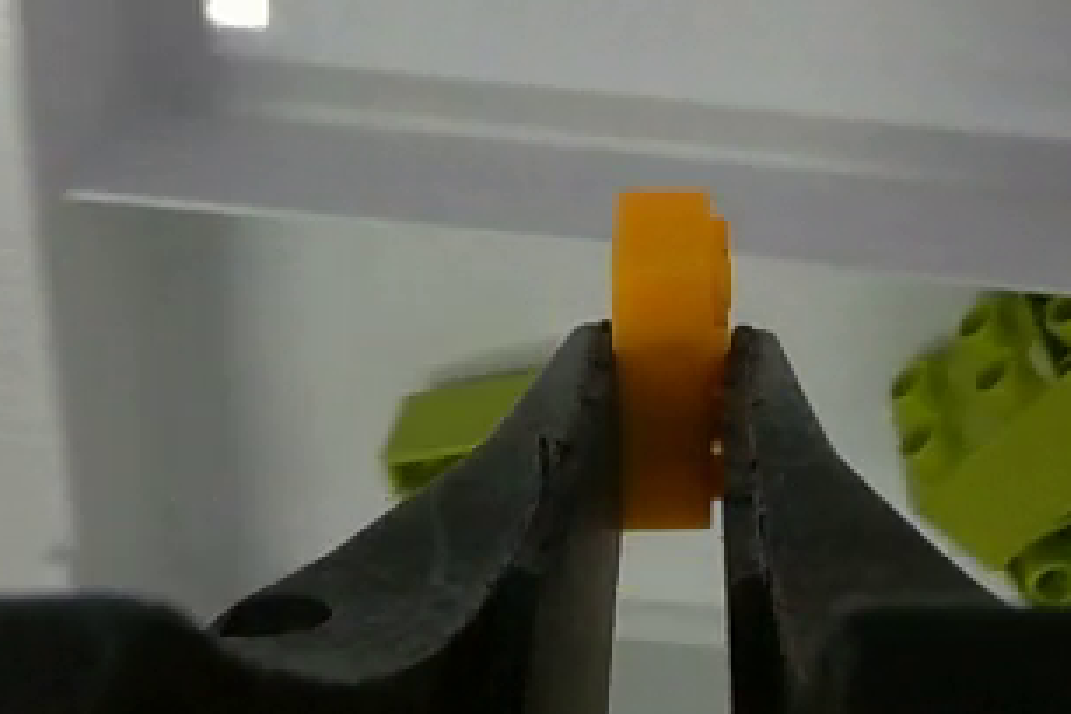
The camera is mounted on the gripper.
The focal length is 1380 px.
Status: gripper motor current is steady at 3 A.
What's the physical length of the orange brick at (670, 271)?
3.3 cm.

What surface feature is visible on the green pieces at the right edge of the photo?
They have round, hollow studs on their surface.

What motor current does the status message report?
3 A.

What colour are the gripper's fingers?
Dark grey to black.

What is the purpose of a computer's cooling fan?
A cooling fan moves air through the computer to carry heat away from its components.

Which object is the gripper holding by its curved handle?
The held object is a block without a handle.

